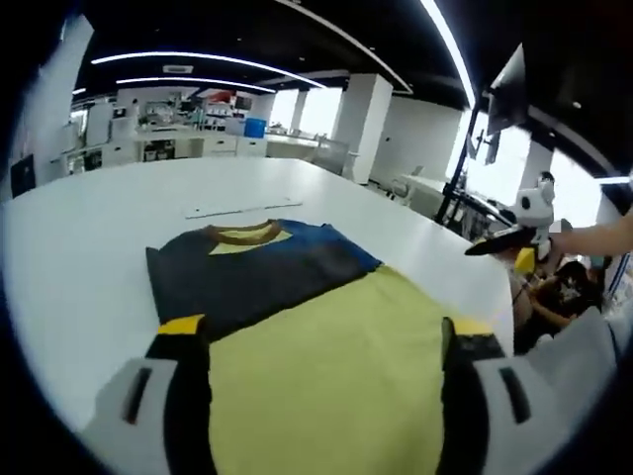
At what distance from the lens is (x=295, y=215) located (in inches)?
18.43

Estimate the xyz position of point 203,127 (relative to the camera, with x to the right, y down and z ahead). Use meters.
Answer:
(-3.268, -2.832, 4.416)

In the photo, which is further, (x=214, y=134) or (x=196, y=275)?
(x=214, y=134)

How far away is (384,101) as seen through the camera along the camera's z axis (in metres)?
3.911

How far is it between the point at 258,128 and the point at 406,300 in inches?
105.35

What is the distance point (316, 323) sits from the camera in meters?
0.215

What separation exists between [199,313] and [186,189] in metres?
0.421

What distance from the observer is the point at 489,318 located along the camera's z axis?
0.883ft

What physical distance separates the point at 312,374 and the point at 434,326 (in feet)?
0.609

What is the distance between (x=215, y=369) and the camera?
0.132 meters

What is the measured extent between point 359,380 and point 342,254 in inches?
8.59

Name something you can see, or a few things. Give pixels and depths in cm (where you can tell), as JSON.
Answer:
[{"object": "dark grey panel", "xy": [247, 272], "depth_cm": 25.5}, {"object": "garment", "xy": [326, 366], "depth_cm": 16.8}, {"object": "brown collar", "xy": [242, 234], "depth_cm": 33.5}, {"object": "white table", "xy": [89, 247]}, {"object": "thin pale strip", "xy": [242, 208], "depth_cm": 43.3}, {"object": "seated person", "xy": [564, 287]}]

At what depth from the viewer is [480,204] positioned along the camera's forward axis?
68.6 centimetres

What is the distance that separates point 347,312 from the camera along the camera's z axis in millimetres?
240

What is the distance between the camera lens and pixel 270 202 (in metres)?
0.498

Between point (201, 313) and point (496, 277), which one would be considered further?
point (496, 277)

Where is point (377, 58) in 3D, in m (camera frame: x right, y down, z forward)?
(0.960, -3.136, 2.714)

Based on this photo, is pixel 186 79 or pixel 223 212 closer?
pixel 223 212
